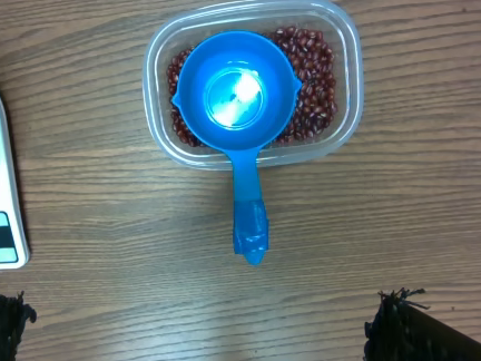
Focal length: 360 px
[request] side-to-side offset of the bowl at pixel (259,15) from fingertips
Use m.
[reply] right by 0.042 m
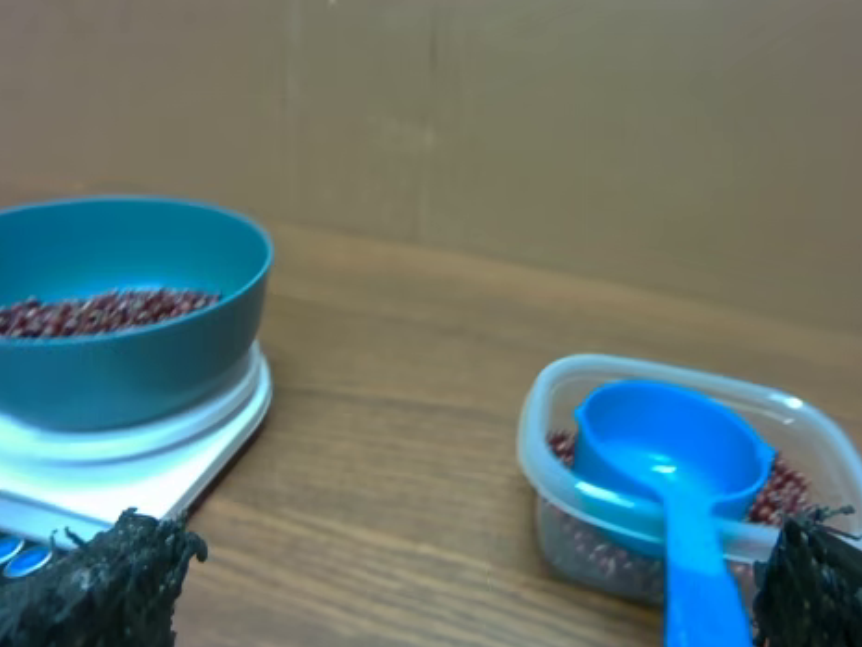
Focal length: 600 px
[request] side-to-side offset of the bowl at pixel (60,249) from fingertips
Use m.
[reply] left by 0.251 m
